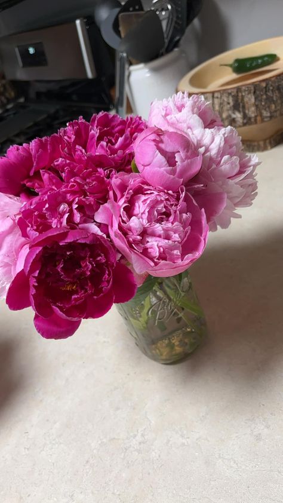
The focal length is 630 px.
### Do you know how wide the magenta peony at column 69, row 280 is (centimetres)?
11.1

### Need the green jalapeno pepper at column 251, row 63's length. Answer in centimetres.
10.1

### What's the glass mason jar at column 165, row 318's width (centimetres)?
9.2

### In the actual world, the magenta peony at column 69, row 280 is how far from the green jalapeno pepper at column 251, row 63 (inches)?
26.1

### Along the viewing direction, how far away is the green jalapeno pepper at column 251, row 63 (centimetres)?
109.0

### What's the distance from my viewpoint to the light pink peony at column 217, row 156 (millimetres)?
631

